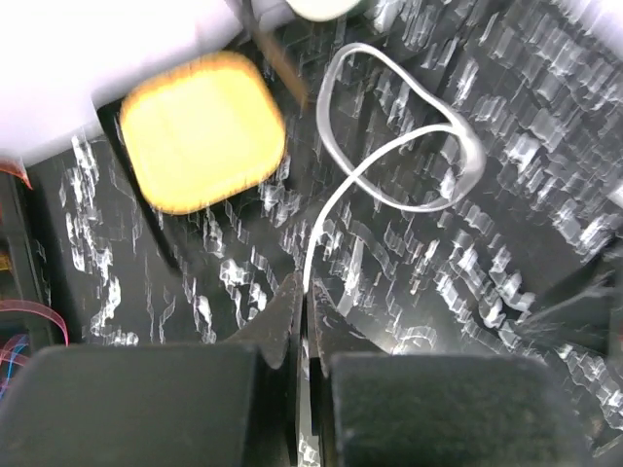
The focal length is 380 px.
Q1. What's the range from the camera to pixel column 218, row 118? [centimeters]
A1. 53.5 centimeters

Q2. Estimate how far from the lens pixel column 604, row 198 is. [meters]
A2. 0.527 meters

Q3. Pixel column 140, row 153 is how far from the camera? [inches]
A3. 20.0 inches

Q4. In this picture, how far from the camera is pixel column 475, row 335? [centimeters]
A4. 47.2 centimeters

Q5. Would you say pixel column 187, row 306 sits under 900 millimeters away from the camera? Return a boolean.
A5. true

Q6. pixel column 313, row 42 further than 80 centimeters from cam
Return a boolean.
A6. false

